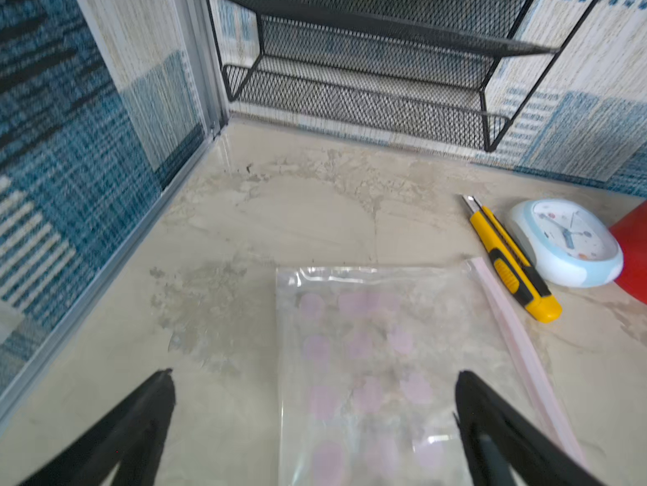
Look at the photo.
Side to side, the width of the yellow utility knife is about 1.3 in.
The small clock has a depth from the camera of 11.7 in.
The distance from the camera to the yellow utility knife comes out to 11.3 in.
